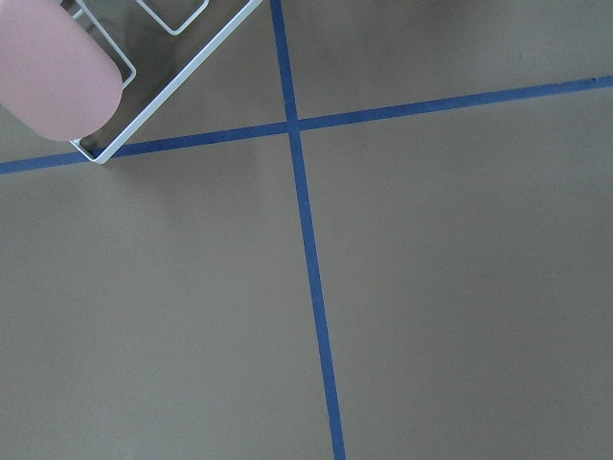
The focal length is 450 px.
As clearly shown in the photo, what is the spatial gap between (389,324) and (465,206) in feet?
0.399

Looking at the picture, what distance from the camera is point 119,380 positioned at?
1.270 ft

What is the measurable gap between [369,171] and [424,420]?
22.1 centimetres

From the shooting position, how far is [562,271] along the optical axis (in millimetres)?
385

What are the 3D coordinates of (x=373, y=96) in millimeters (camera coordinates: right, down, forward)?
(58, -119, 390)

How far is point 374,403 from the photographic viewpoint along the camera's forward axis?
385mm

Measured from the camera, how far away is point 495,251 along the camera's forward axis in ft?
1.267

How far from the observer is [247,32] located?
391 mm

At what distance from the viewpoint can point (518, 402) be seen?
0.384 m

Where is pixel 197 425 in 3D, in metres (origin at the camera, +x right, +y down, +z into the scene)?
(-0.095, 0.167, 0.386)

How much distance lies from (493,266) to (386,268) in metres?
0.093

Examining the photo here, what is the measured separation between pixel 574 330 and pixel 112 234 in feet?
1.344

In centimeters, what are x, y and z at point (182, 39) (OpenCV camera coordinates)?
(-10.9, -16.9, 39.0)

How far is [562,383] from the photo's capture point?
0.384 meters

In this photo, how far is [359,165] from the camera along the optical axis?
1.275 ft

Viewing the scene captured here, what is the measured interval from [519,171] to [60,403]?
0.448m

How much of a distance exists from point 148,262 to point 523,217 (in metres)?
0.328

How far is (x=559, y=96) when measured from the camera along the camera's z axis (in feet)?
1.273
